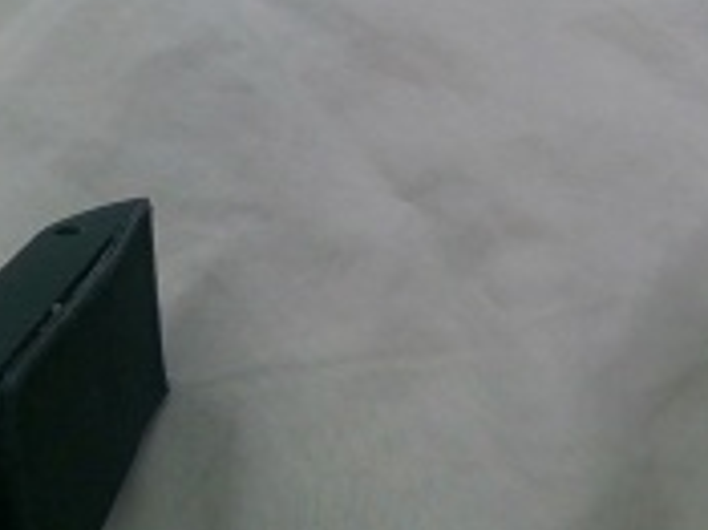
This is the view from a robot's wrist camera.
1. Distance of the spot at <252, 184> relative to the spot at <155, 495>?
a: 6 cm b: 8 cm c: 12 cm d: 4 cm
d
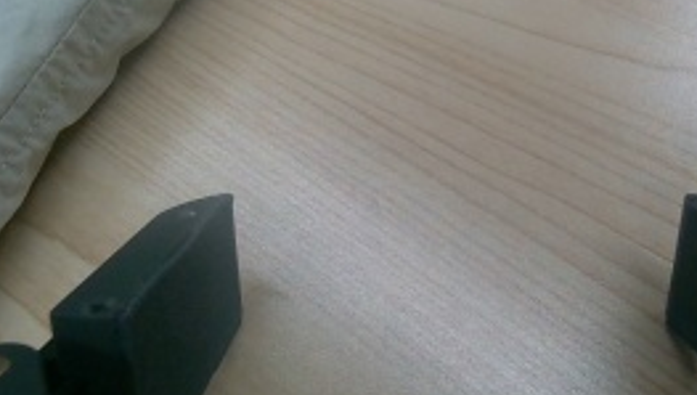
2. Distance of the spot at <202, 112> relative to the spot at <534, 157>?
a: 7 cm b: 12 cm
a
